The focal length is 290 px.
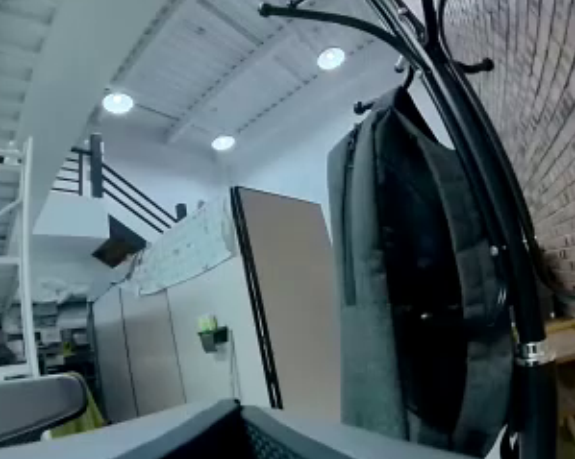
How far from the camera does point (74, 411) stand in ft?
0.409

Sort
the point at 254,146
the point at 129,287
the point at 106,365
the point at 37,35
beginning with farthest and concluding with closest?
the point at 254,146 > the point at 106,365 > the point at 129,287 > the point at 37,35

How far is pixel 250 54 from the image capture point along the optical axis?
4766 millimetres

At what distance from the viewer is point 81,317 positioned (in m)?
3.290

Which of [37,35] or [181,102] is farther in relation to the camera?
[181,102]

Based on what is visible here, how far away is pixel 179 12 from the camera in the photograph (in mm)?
3575

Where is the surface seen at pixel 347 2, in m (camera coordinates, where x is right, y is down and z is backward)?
(1.039, -3.618, -4.126)

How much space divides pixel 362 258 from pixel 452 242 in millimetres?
108

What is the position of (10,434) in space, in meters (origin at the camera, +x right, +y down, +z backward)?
(-0.140, 0.105, -0.087)

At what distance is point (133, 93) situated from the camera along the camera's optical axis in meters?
4.615

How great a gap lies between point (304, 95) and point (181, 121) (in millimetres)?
2537

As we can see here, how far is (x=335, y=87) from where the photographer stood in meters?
5.437

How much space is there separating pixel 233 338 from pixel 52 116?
1.730m

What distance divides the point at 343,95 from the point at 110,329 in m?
5.396

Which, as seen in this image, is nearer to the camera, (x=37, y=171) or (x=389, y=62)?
(x=37, y=171)

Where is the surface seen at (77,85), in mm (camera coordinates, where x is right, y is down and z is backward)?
(-1104, -824, -1274)

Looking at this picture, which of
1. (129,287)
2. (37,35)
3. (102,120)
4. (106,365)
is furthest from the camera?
(102,120)

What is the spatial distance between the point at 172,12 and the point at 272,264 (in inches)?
165.10

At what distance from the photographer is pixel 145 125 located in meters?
5.391

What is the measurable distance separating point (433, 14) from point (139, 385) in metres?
3.007

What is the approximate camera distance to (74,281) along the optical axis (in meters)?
3.390

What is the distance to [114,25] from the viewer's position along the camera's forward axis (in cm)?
107.0

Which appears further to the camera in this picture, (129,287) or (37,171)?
(129,287)
